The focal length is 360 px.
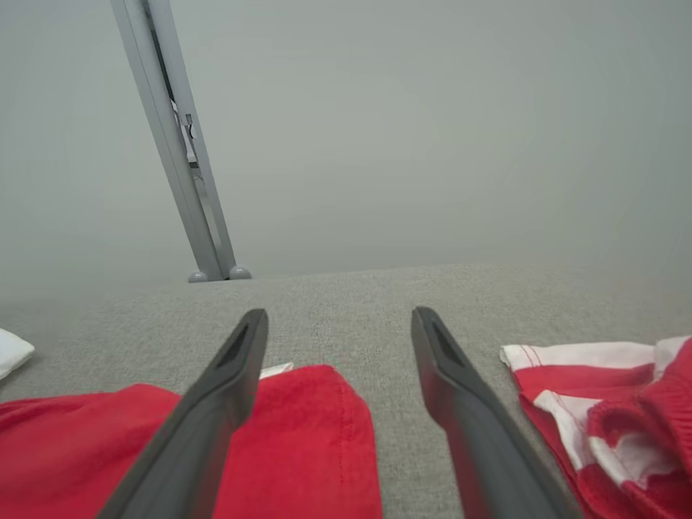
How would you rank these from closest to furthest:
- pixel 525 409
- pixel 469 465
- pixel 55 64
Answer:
pixel 469 465 → pixel 525 409 → pixel 55 64

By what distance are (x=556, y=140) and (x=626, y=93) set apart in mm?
103

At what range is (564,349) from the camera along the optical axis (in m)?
0.213

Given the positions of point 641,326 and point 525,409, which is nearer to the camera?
point 525,409

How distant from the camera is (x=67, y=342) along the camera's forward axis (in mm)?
273

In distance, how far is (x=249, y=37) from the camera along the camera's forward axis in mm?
512

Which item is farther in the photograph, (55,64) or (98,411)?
(55,64)

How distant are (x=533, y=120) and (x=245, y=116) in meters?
0.427

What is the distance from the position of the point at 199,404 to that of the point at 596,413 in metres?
0.162

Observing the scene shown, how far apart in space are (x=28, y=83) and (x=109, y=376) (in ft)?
1.858

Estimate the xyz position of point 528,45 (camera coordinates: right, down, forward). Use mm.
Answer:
(243, -285, 498)

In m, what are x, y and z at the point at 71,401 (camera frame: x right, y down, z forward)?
(-0.159, 0.082, 0.193)

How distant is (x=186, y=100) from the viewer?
1.811 feet

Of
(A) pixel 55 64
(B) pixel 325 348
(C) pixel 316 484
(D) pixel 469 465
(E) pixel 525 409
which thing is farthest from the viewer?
(A) pixel 55 64

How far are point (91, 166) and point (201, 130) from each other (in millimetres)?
200

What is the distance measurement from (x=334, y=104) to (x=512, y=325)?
0.420 m

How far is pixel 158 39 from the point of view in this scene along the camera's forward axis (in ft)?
1.699

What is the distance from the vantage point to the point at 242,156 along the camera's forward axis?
586mm

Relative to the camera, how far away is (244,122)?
1.846ft

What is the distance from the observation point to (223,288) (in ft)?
1.146

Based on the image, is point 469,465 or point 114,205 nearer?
point 469,465

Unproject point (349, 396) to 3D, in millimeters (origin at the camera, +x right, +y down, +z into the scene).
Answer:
(2, 74, 189)

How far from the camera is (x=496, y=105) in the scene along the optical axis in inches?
20.93
